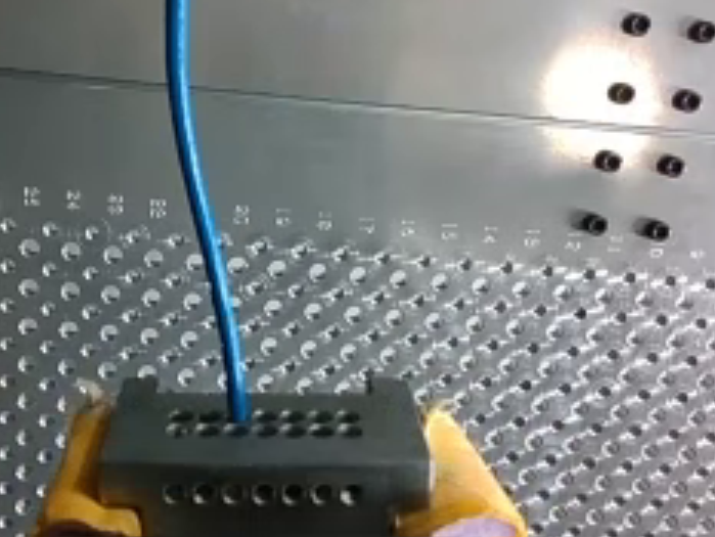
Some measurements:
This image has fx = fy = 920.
How far back from the lens is the surface at (615, 280)?
~46.9 cm
In terms of distance to the camera, which is greater: the surface at (10, 176) or the surface at (673, 471)?
The surface at (673, 471)
The surface at (213, 4) — depth?
~41.2 cm
What's the camera depth reading for the surface at (311, 391)?
~46.7 cm
What is the distance between the camera and the surface at (658, 136)?
~45.2 cm
